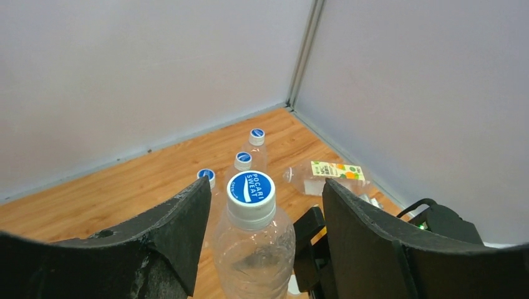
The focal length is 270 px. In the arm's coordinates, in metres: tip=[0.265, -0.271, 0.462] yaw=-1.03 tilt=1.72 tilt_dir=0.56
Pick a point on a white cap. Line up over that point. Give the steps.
White cap: pixel (256, 140)
Spot straight below the gripper: (263, 195)
Error right in the picture ~ 0.016 m (as if seen from straight overhead; perspective puts the point's pixel left of the landing spot)
Error up in the picture ~ 0.317 m
Picture right, in the arm's axes = (cos(yaw), sin(yaw)) = (cos(-1.03), sin(-1.03)) = (0.515, -0.857)
Picture up, in the arm's axes = (-sin(yaw), cos(yaw)) = (0.857, 0.515)
Move = error right * picture right + error up * picture up = 0.016 * (0.515, -0.857) + 0.317 * (0.857, 0.515) = (0.280, 0.150) m
New position = tip + move = (0.265, -0.271) + (0.280, 0.150) = (0.545, -0.121) m
Distance to move = sqrt(0.280**2 + 0.150**2) = 0.318 m
Lined up before moving (within 0.02 m)? 0.318 >= 0.02, so no
